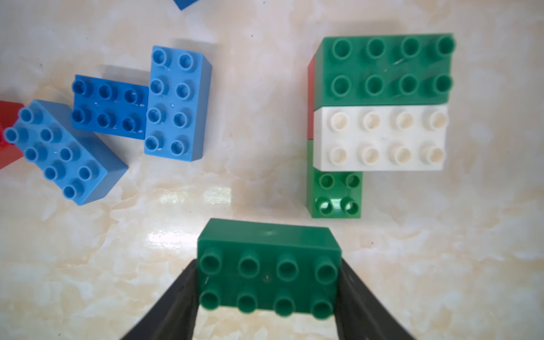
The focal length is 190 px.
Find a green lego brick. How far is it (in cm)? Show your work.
Location: (267, 266)
Edges: (198, 263), (337, 275)
Size in pixels = √((337 − 198)² + (275 − 263)²) = 140 px
Physical size ≈ 5.9 cm
Distance = focal length × physical size / size in pixels = 190 × 5.9 / 140 = 8.0 cm
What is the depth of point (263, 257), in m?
0.081
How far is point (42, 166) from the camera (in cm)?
12.4
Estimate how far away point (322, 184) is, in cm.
12.0
